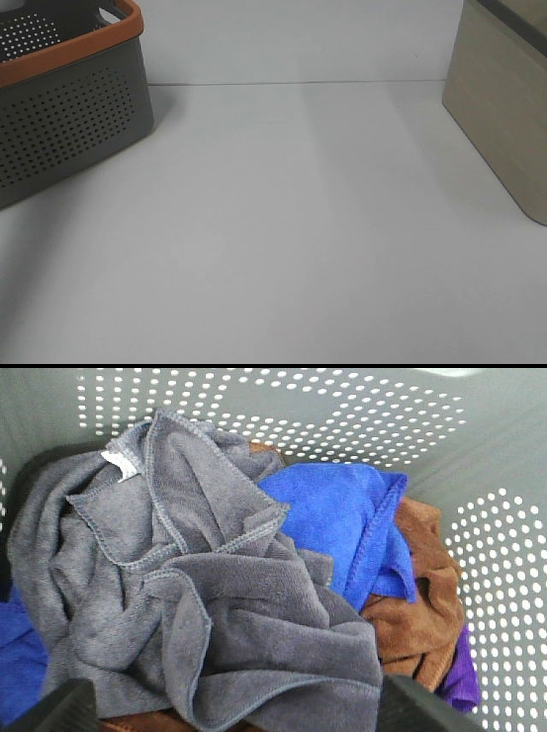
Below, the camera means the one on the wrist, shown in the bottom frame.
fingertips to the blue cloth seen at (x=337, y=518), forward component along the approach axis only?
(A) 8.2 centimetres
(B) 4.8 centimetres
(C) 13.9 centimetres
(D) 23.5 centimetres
D
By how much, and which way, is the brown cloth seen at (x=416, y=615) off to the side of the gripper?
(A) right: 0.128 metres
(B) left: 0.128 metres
A
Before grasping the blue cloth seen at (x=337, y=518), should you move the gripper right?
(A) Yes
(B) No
A
